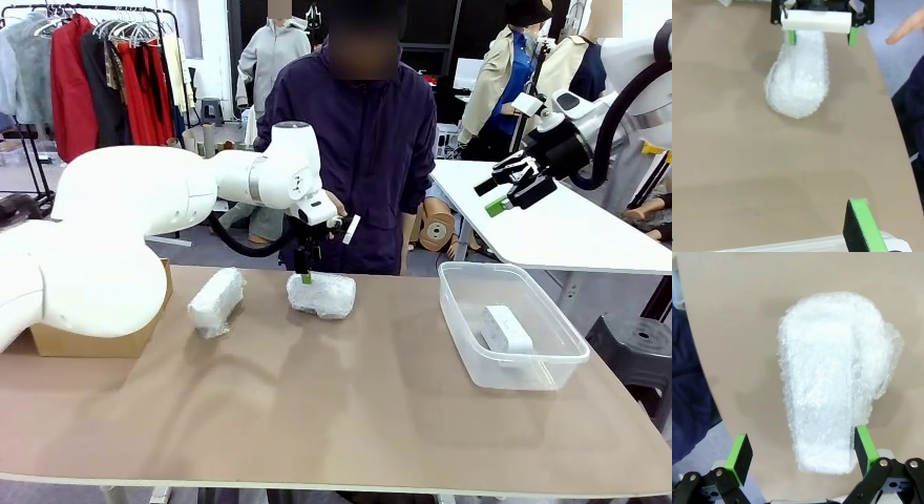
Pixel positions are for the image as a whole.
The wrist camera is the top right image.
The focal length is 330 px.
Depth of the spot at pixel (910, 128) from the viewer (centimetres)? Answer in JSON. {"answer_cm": 70.9}
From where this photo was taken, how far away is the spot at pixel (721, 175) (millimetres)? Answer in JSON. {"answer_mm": 484}
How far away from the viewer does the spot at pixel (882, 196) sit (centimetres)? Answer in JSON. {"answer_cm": 50.2}
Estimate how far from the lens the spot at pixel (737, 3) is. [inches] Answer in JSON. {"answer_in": 25.1}
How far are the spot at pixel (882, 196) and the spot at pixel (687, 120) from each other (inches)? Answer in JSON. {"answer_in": 13.2}
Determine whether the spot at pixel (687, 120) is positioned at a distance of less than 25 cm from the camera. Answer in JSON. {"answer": false}
